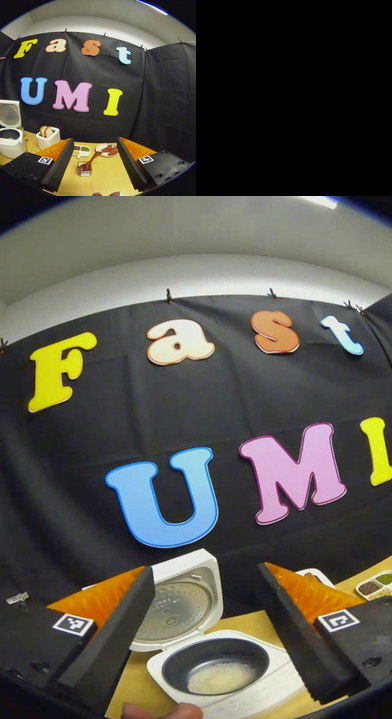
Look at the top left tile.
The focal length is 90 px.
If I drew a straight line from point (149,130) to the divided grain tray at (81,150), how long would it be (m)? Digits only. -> 0.707
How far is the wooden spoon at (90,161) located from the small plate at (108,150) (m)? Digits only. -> 0.294
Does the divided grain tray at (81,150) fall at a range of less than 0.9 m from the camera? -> yes
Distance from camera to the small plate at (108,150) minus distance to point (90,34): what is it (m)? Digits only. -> -0.263
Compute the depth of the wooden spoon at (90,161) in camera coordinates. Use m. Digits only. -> 0.338
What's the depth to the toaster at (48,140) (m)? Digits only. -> 0.449
